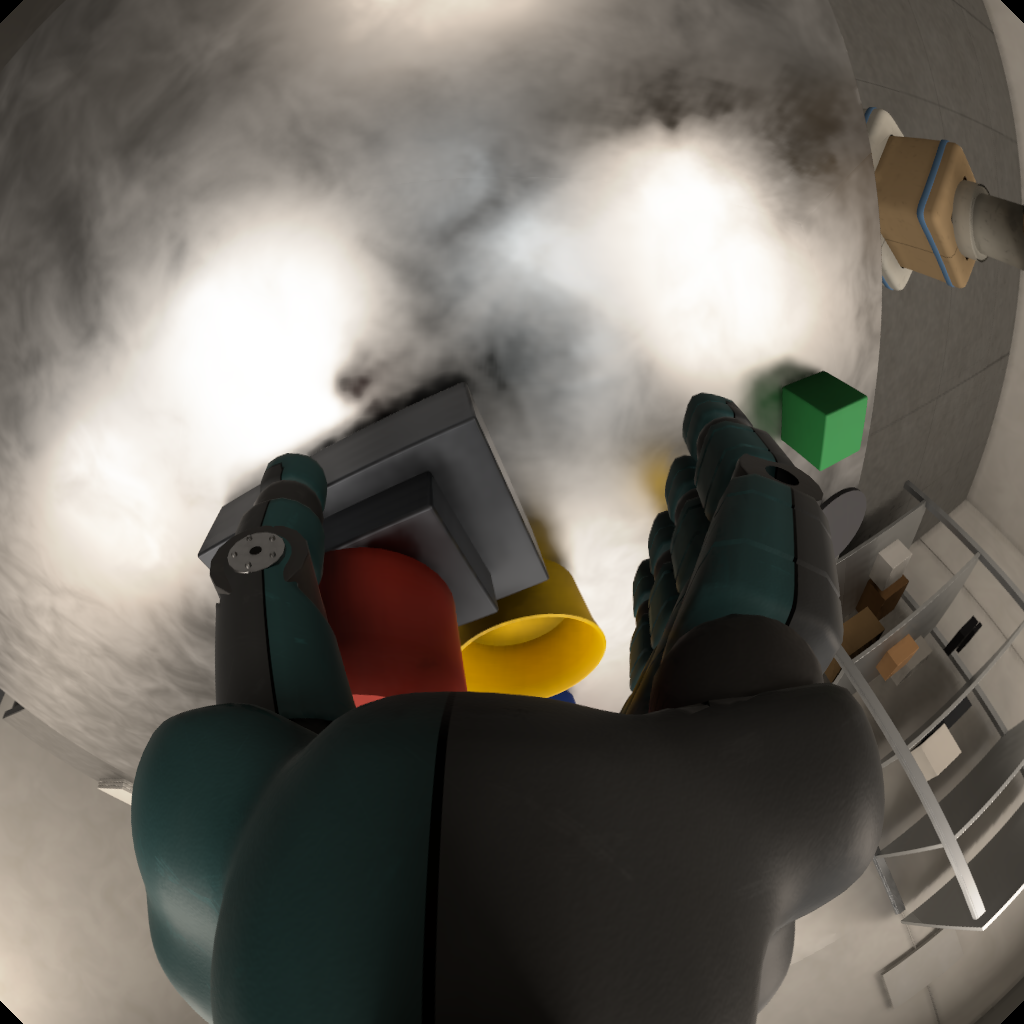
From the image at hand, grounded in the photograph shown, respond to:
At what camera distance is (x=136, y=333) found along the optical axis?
0.521 feet

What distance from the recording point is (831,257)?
20.6 cm

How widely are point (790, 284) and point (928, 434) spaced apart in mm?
2726

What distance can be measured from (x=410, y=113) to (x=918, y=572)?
388.6 cm

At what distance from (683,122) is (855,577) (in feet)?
8.802

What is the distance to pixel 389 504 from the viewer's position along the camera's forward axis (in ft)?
0.613

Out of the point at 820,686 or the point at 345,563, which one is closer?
the point at 820,686

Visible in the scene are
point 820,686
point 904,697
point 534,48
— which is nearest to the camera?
point 820,686

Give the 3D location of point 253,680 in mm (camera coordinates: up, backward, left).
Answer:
(-36, -74, 54)

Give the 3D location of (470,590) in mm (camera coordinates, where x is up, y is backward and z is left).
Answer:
(-39, -209, 21)

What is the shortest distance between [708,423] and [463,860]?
0.145m

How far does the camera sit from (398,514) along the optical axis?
0.178m

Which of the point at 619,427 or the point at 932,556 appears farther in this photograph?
the point at 932,556

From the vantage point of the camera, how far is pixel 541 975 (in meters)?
0.014

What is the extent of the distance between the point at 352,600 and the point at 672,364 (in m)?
0.223

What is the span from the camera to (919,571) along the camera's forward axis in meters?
2.224

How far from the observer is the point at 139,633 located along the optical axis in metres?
0.288

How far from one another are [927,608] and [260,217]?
8.578 feet

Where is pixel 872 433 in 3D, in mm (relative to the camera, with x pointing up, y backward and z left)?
(382, -1531, -1753)

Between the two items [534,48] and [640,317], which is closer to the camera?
[534,48]

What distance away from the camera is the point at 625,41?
0.117 metres

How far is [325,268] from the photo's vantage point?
17.3cm

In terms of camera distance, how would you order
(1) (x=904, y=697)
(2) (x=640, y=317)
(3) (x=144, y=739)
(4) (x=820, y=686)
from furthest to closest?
(1) (x=904, y=697) > (3) (x=144, y=739) > (2) (x=640, y=317) > (4) (x=820, y=686)
